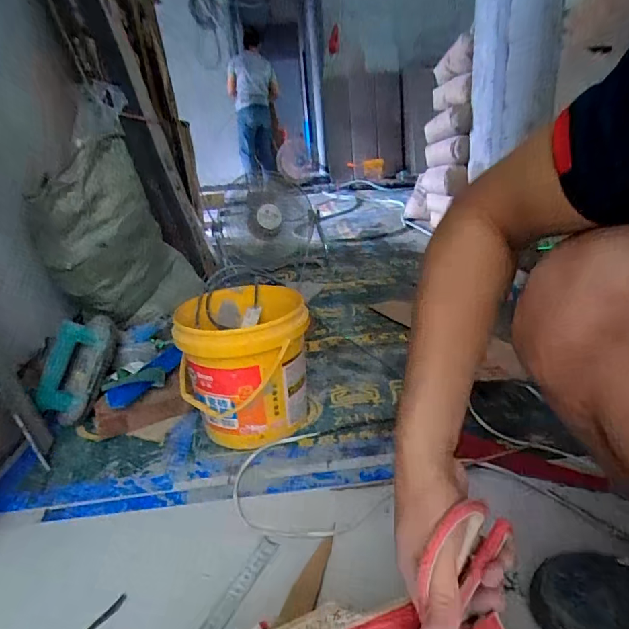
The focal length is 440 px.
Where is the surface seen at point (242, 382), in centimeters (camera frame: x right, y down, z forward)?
(-12.3, 11.6, 75.0)

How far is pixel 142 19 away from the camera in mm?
1600

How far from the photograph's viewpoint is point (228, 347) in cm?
71.0

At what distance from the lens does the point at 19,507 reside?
2.353 feet

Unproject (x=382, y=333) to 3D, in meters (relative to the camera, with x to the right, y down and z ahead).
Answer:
(0.190, 0.053, 1.222)

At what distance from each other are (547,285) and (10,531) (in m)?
0.813

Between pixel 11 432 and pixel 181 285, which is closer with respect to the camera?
pixel 11 432

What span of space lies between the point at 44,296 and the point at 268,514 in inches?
26.36

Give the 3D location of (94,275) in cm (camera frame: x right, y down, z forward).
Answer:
(-49.2, -8.6, 98.3)

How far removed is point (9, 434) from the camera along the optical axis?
0.786m

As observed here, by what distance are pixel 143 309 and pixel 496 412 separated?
0.839 meters

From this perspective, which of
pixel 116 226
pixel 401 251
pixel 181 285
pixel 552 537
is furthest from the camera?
pixel 401 251

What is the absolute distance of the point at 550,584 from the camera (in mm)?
479

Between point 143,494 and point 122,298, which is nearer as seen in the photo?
point 143,494

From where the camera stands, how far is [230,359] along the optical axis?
2.380ft

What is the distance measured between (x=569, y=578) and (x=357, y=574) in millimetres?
239

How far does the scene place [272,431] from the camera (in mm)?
829

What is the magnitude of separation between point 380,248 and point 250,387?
1.586 m

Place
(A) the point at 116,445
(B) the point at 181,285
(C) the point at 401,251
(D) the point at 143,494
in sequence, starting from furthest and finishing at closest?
(C) the point at 401,251 > (B) the point at 181,285 > (A) the point at 116,445 > (D) the point at 143,494

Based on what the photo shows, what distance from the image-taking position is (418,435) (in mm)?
355

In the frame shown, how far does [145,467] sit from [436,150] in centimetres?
190.9

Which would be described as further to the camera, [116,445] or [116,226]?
[116,226]

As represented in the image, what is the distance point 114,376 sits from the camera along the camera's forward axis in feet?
2.894
